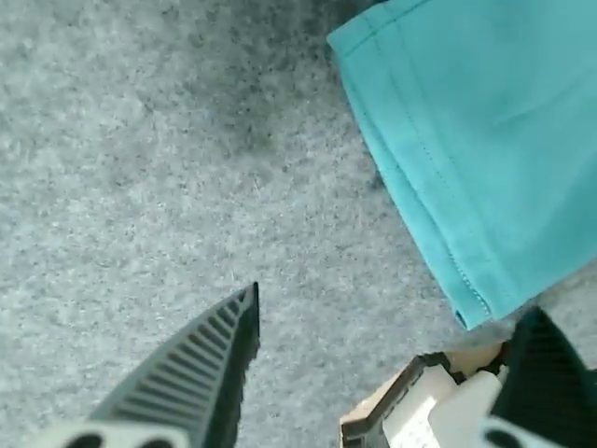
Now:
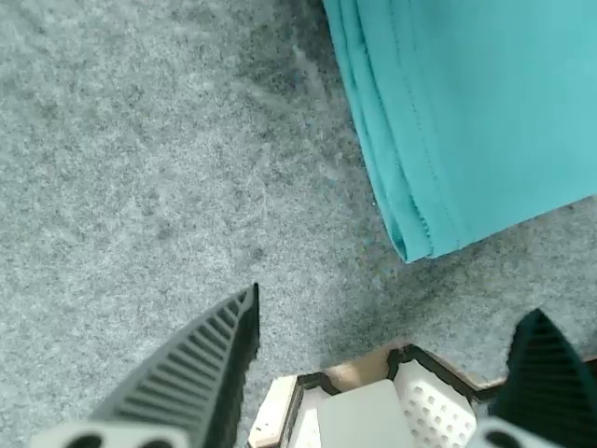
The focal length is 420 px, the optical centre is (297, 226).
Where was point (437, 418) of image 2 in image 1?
hidden
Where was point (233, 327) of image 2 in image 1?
on the gripper
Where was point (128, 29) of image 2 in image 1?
out of view
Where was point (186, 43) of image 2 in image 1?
out of view
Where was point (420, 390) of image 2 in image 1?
hidden
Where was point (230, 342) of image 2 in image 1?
on the gripper
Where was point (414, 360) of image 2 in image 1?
hidden
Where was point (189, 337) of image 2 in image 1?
on the gripper
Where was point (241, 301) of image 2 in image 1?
on the gripper
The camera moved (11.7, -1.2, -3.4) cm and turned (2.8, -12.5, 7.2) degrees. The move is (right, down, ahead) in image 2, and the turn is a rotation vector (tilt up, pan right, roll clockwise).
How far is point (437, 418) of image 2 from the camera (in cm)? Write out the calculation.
In image 1: hidden, so can't triangulate
Depth ≈ 22.8 cm
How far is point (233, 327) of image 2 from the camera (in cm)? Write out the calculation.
In image 1: it moves with the camera, so can't triangulate
Depth ≈ 10.4 cm
